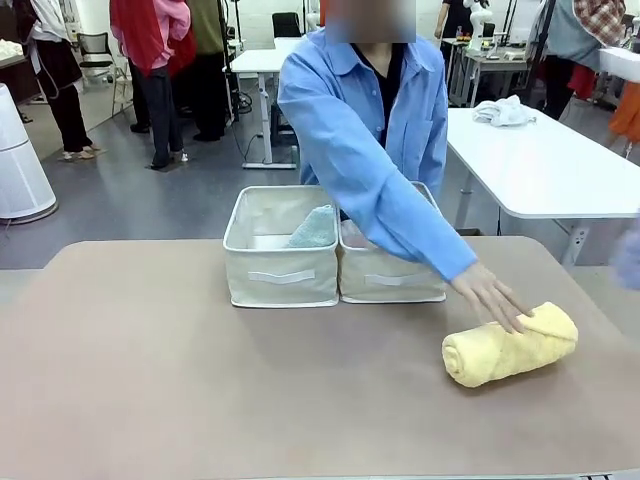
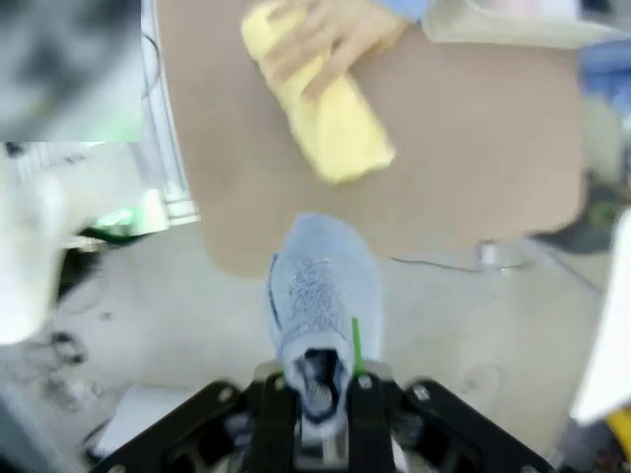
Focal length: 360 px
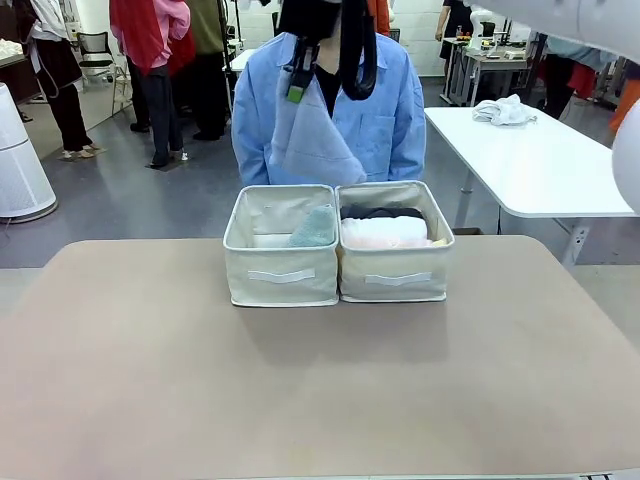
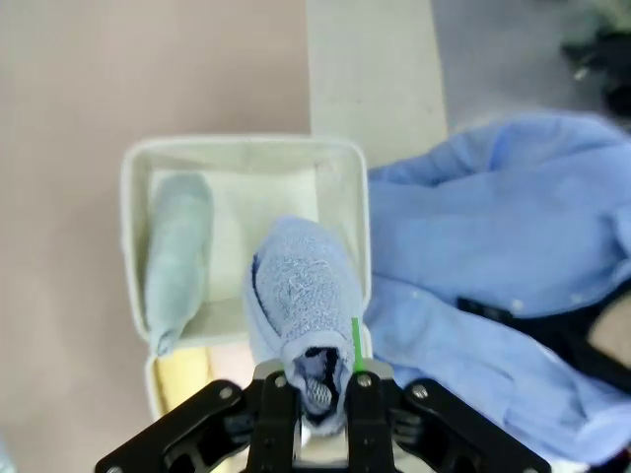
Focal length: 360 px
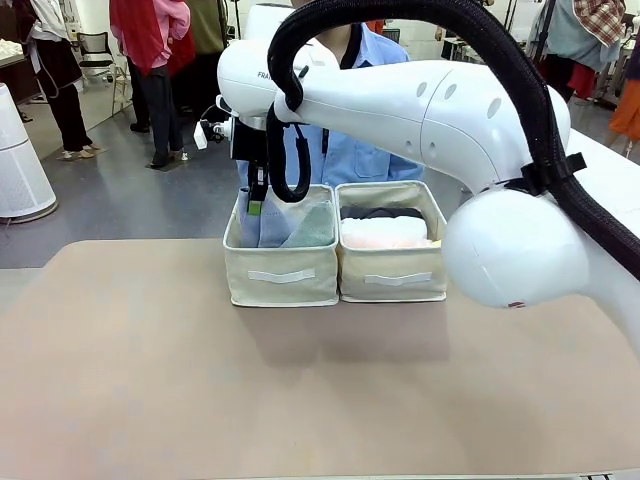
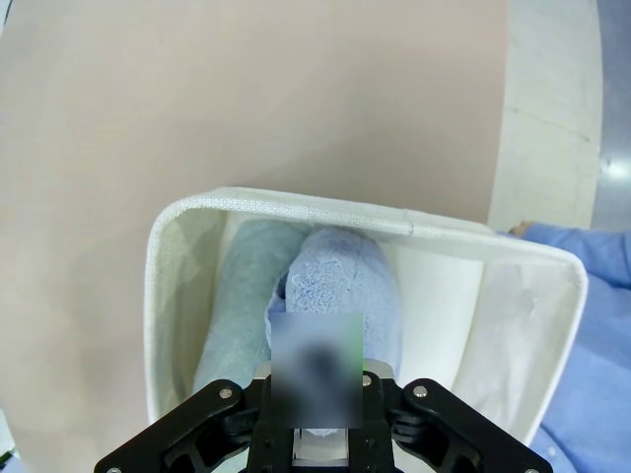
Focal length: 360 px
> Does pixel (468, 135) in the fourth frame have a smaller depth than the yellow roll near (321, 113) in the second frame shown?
No.
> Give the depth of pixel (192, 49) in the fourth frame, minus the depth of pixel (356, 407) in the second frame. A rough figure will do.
38 cm.
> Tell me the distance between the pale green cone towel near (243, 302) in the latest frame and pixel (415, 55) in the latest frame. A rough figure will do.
27 cm.
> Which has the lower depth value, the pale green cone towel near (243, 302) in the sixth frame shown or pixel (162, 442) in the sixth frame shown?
Pixel (162, 442) in the sixth frame shown.
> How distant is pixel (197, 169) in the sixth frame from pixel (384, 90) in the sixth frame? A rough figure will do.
18 cm.
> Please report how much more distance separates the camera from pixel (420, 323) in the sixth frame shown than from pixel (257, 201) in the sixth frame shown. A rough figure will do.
16 cm.
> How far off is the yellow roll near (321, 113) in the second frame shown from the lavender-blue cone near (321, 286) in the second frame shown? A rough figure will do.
27 cm.
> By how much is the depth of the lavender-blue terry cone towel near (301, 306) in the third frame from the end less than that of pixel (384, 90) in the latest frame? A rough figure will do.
17 cm.
